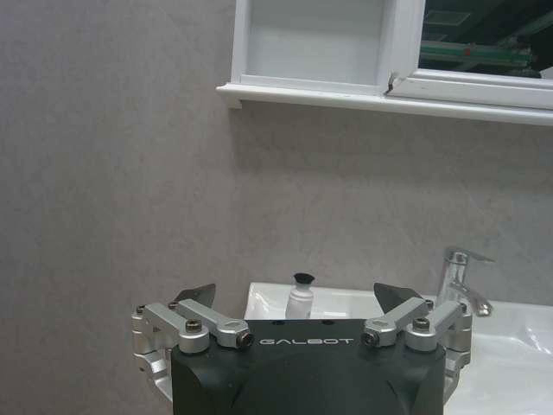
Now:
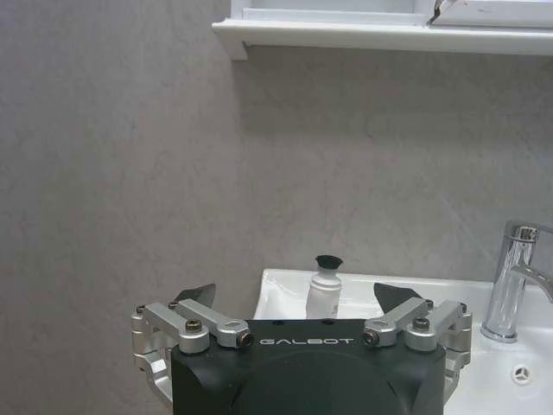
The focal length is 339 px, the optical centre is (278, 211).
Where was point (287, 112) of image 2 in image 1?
[273, 153]
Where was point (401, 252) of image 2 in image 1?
[365, 270]
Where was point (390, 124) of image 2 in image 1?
[357, 165]
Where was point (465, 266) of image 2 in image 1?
[416, 283]
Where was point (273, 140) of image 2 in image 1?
[261, 175]
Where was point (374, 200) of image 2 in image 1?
[343, 226]
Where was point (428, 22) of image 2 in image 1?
[384, 93]
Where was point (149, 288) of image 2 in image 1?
[149, 297]
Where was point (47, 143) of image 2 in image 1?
[66, 171]
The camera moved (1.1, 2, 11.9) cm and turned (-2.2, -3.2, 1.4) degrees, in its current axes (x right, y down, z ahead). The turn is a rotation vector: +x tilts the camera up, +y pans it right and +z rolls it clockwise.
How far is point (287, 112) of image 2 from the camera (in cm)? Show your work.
Same point in image 1: (273, 153)
Lens distortion: small
Without the rotation = (273, 153) rotated by (2.2, 3.2, -1.4) degrees = (290, 139)
Shift in y = 139 − 112 = 27 px
Pixels from centre = 139 − 211 = -72 px
Depth = (focal length × move down − pixels from centre × move ahead) ÷ shift = (339 × 2 − (-72) × 11.9) ÷ 27 = (678 − (-856.8)) ÷ 27 = 1534.8 ÷ 27 = 56.8 cm
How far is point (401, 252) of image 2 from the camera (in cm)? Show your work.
Same point in image 1: (365, 270)
Lens distortion: small
Without the rotation = (365, 270) rotated by (2.2, 3.2, -1.4) degrees = (386, 255)
Shift in x = 386 − 401 = -15 px
Pixels from centre = 386 − 278 = 108 px
Depth = (focal length × move right − pixels from centre × move ahead) ÷ shift = (339 × 1.1 − 108 × 11.9) ÷ (-15) = (372.9 − 1285.2) ÷ (-15) = -912.3 ÷ (-15) = 60.8 cm
